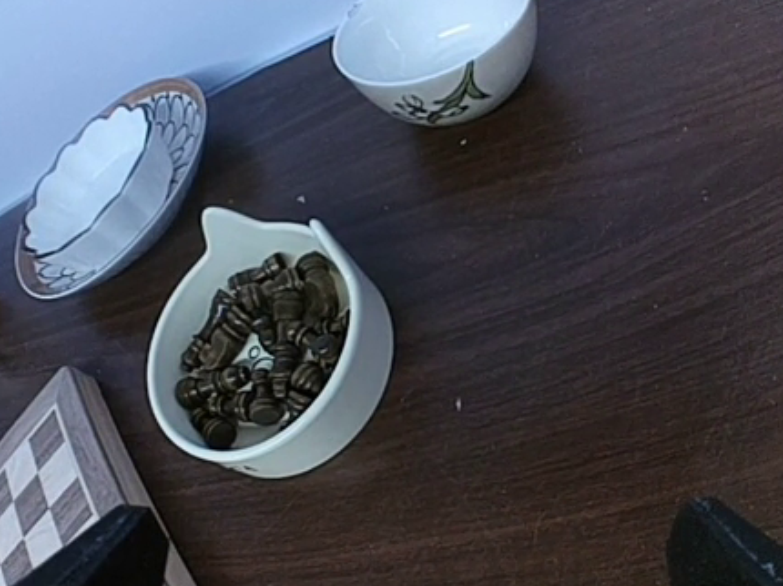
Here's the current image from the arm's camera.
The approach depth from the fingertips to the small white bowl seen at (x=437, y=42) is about 32.1 cm.
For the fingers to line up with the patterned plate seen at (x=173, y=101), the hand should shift 18.3 cm left.
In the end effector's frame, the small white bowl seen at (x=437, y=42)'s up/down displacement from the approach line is 3.8 cm up.
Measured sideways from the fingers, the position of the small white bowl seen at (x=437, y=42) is 1.6 cm right.
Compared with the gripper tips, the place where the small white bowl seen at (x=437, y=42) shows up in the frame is higher.
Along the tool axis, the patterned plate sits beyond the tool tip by 38.4 cm.
